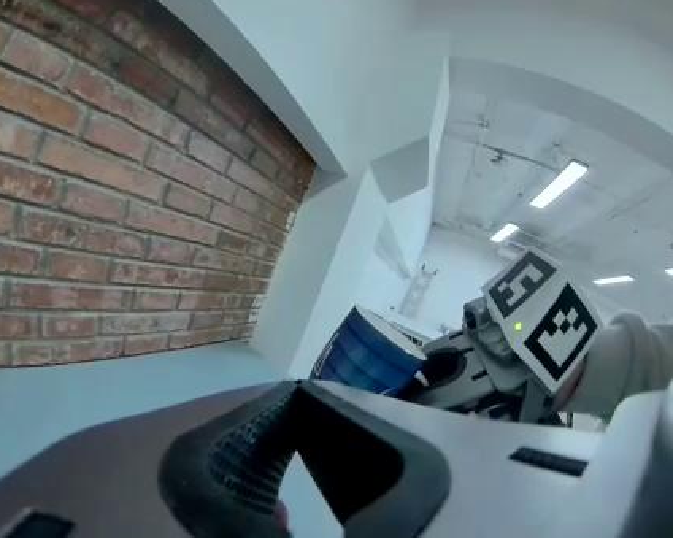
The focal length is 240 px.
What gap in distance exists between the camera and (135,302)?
15.43 inches

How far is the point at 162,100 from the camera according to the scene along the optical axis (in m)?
0.302

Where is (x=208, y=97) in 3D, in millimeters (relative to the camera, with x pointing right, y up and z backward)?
(-248, 354, -379)

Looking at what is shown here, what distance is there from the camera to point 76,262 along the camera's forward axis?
26.3cm

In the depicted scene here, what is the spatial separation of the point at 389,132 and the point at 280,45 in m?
0.487

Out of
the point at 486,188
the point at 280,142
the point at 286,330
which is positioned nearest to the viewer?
the point at 280,142

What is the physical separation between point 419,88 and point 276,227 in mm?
697

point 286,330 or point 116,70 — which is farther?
point 286,330

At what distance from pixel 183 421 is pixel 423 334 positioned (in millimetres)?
2971

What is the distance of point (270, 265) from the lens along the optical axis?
0.796 metres

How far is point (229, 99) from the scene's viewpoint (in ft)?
1.388

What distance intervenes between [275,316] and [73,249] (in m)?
0.629

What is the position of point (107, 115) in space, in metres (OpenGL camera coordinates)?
(-0.350, 0.248, -0.230)

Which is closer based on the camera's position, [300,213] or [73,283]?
[73,283]

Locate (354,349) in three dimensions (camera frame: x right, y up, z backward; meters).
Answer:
(0.014, -0.059, -0.172)

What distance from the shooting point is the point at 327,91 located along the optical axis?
0.511 metres

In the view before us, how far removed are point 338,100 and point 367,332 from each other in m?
0.637

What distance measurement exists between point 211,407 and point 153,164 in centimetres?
46.4

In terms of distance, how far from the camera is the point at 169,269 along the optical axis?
0.448 metres

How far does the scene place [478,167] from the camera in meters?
3.094

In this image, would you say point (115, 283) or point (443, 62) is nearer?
point (115, 283)

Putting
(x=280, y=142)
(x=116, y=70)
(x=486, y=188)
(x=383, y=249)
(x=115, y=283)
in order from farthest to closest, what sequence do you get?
1. (x=486, y=188)
2. (x=383, y=249)
3. (x=280, y=142)
4. (x=115, y=283)
5. (x=116, y=70)

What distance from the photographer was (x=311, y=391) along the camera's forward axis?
9.4 cm
